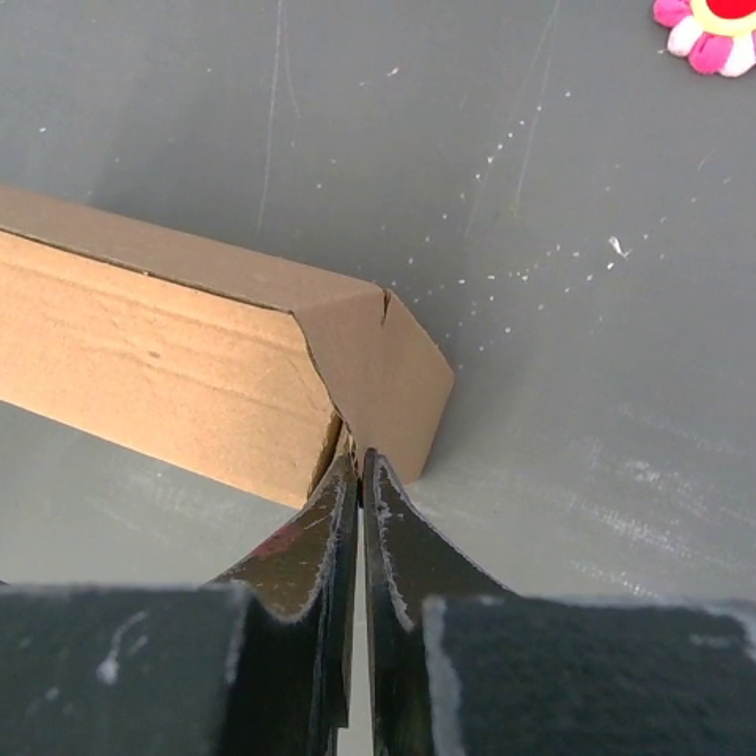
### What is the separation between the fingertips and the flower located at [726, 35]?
I'd put it at 0.299m.

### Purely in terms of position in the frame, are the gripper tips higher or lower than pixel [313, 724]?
In the frame, the gripper tips appear higher than pixel [313, 724].

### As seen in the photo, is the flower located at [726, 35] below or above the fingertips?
The flower located at [726, 35] appears above the fingertips in the photo.

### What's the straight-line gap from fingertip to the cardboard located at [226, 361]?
approx 0.044m

